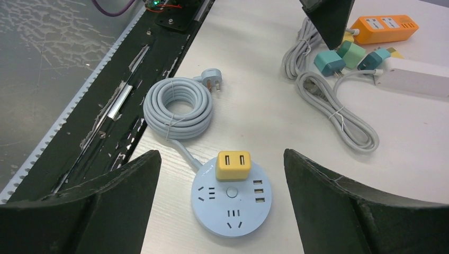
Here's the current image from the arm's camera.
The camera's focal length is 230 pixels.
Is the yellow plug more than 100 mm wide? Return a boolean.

False

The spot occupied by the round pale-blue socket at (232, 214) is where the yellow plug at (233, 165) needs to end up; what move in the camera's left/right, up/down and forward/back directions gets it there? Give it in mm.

Left: 0 mm, down: 66 mm and forward: 18 mm

